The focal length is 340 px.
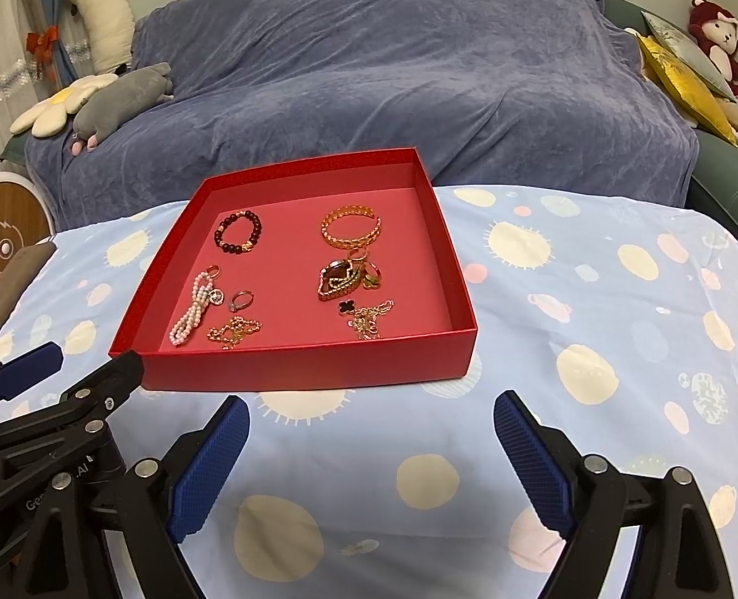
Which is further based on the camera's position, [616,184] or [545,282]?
[616,184]

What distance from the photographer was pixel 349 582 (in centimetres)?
13.3

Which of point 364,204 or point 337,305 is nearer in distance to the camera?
point 337,305

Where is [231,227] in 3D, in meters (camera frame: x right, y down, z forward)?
(-0.152, -0.080, 0.351)

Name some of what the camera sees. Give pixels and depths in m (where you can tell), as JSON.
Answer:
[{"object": "light blue cloth", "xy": [563, 328], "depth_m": 0.227}, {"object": "yellow cushion", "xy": [686, 84]}, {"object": "gold bangle", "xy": [350, 228]}, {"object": "sofa", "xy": [369, 68], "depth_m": 0.849}]

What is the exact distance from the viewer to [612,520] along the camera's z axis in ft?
0.156

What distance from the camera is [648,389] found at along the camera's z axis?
183 millimetres

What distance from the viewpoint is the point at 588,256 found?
0.925 feet

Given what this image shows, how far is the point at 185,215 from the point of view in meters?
0.303

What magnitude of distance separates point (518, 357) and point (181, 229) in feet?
1.036

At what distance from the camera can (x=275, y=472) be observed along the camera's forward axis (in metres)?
0.178

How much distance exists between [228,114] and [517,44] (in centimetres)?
94.5

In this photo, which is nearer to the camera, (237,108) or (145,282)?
(145,282)

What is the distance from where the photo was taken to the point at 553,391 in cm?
19.7

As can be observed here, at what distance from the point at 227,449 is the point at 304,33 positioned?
48.23 inches

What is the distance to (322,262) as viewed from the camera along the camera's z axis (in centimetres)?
29.7

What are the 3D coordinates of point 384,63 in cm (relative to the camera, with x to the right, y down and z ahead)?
(4.7, -72.0, 86.4)

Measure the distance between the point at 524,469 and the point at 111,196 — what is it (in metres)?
1.182
